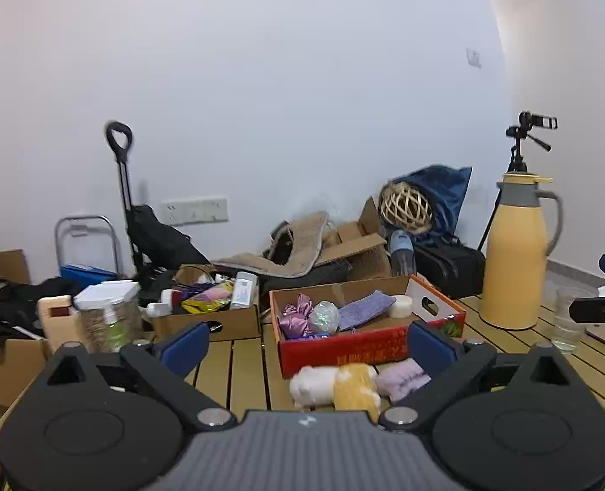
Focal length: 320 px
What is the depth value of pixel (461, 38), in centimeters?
About 115.4 centimeters.
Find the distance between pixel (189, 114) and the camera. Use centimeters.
About 105.3 centimeters.
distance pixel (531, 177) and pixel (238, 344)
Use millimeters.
About 650 millimeters.
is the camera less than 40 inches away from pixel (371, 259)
Yes.
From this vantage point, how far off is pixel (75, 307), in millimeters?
About 490 millimeters.
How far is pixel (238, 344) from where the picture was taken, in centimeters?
About 58.8 centimeters.
